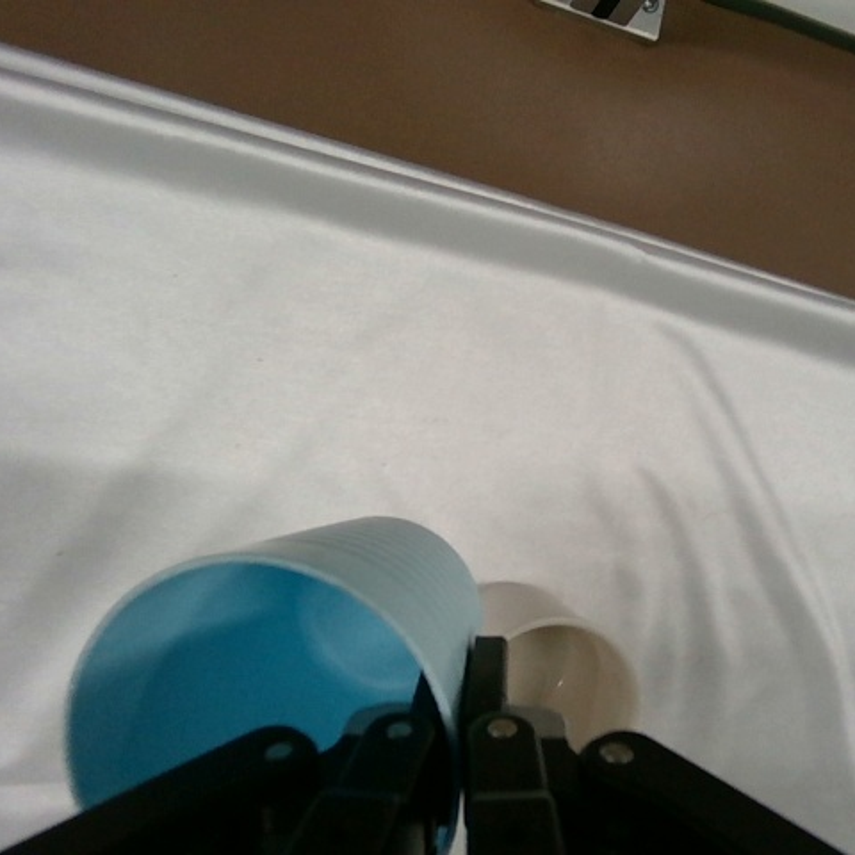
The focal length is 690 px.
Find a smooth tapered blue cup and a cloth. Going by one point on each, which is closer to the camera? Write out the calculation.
Smooth tapered blue cup: at (301, 631), depth ≈ 20.0 cm
Cloth: at (227, 330), depth ≈ 37.0 cm
Depths: 20.0 < 37.0
Answer: smooth tapered blue cup
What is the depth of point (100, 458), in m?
0.36
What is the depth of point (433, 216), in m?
0.39
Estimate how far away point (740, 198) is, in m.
0.44
